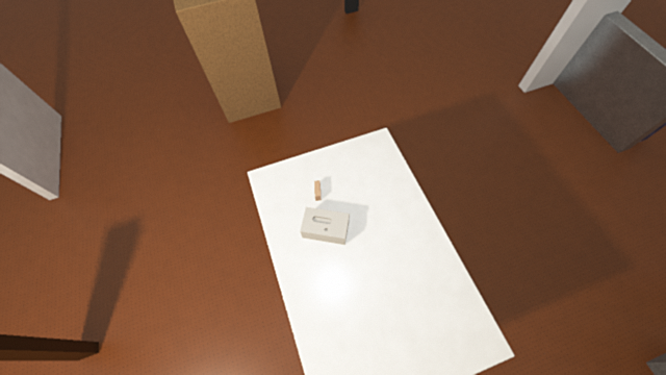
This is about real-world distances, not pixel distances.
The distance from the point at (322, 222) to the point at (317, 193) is 4.6 inches.
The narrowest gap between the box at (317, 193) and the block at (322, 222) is 2.2 inches.
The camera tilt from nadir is 28 deg.
